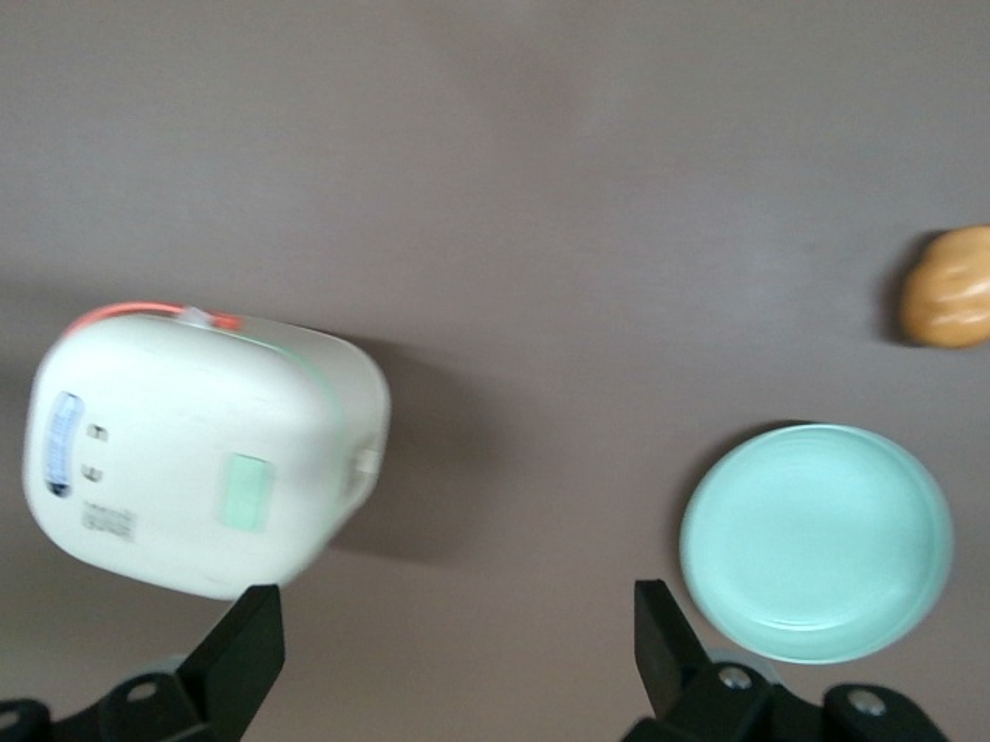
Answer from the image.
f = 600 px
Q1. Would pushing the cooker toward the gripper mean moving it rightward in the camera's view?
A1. Yes.

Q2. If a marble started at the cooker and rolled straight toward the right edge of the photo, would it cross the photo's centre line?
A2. Yes.

